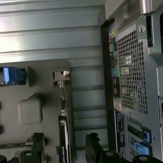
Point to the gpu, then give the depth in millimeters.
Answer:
(64, 145), 291 millimeters

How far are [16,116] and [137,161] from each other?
0.975 feet

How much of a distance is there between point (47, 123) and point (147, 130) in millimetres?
190

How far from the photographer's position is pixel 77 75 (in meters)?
0.374

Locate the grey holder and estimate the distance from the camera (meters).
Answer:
(29, 110), 0.219 meters

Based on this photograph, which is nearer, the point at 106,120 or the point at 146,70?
the point at 146,70

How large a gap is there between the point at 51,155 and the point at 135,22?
0.281 metres

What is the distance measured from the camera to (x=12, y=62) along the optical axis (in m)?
0.353

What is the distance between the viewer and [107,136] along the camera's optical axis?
1.254 feet

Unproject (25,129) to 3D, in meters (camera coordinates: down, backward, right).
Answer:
(0.095, -0.353, -0.110)

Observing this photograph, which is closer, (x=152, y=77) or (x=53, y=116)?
(x=152, y=77)

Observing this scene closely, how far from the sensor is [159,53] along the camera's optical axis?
234mm

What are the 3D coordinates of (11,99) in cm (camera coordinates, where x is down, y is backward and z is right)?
(3.5, -34.9, -13.7)

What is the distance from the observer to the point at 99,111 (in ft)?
1.249

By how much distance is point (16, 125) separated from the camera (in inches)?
13.78

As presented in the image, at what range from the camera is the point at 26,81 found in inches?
12.49

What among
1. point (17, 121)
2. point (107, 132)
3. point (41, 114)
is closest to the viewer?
point (41, 114)

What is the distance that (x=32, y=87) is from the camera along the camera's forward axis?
357 mm
